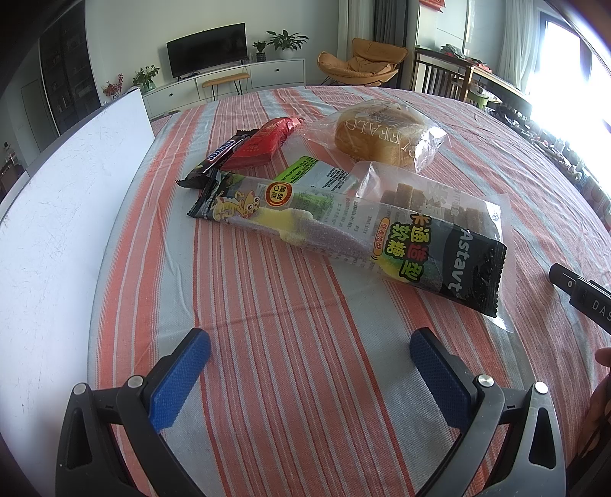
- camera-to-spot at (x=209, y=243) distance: 0.148 m
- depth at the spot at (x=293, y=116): 0.286 m
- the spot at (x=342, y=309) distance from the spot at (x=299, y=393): 0.048 m
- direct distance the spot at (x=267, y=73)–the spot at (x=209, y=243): 2.709 m
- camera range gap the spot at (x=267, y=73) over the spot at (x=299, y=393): 1.809 m
